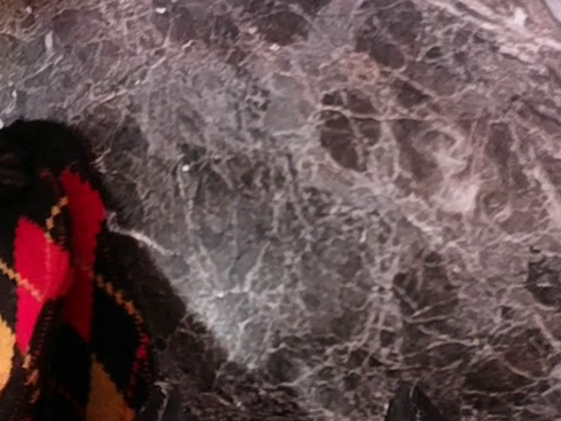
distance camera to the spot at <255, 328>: 0.105 m
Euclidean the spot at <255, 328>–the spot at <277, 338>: 0.006 m
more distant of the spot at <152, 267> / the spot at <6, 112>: the spot at <6, 112>
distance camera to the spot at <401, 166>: 0.099 m
